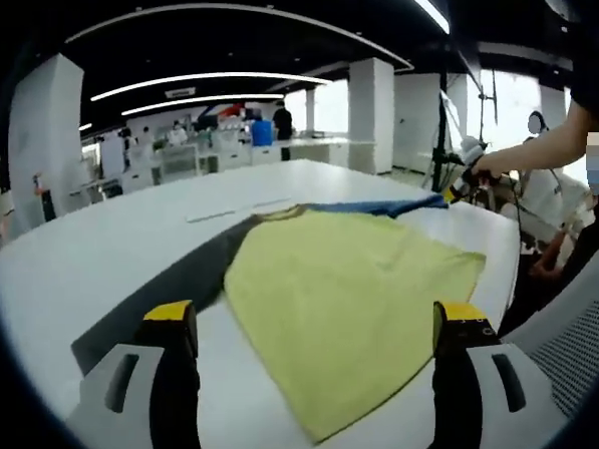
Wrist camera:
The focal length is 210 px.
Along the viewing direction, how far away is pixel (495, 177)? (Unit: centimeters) ~33.3 cm
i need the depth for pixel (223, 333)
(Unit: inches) ~8.1 in
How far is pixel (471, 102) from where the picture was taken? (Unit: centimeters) ~268.1 cm
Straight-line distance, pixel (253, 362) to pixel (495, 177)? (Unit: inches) ~22.9 in
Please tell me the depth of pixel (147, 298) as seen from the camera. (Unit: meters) ~0.244 m
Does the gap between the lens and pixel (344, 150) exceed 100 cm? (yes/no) Yes
